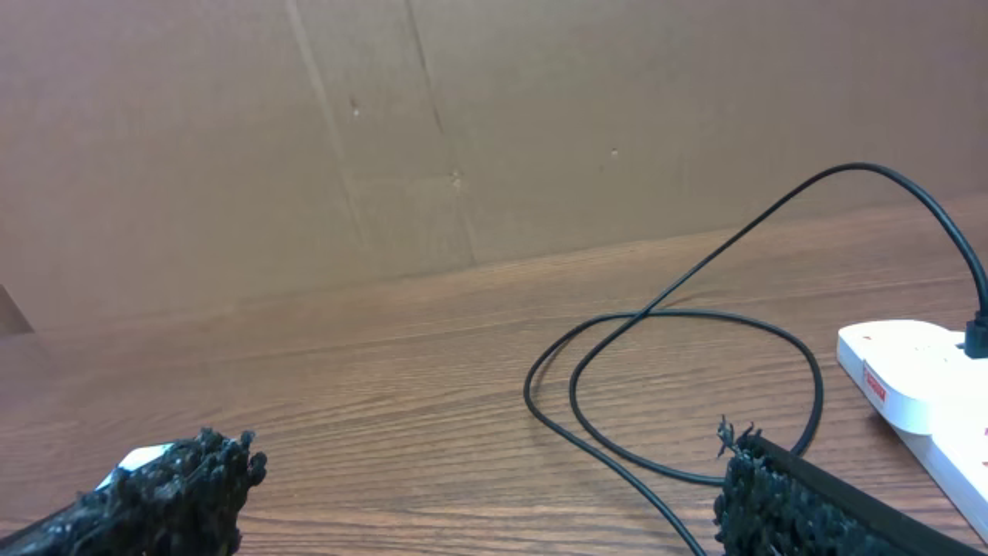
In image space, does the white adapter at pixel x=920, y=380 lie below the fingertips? No.
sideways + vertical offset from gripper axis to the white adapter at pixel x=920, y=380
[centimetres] Right by 22.8 cm / down by 8.8 cm.
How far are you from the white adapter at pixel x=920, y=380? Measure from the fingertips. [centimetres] 28.4 cm.
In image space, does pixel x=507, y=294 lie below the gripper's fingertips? No.
